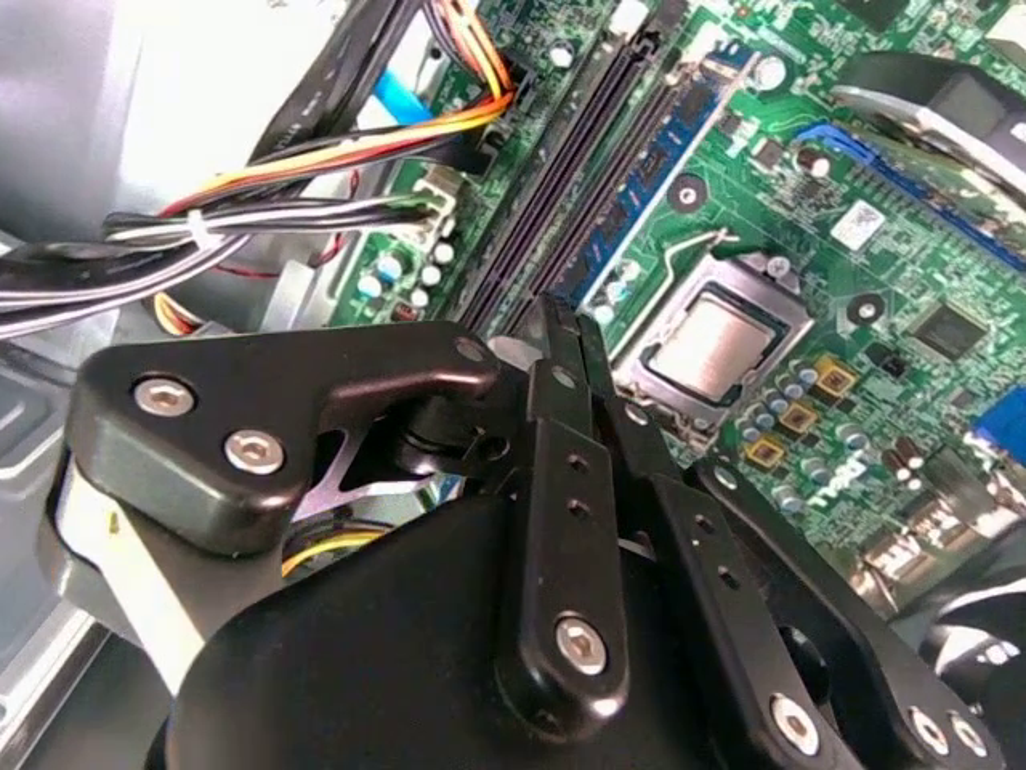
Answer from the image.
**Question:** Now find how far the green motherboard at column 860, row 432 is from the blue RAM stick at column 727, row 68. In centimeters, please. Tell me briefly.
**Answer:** Approximately 14.5 cm.

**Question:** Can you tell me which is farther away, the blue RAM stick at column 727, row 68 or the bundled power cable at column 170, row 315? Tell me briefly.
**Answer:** The bundled power cable, I'd say.

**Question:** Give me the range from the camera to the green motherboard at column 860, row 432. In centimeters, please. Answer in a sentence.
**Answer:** The camera is 23.6 cm from the green motherboard at column 860, row 432.

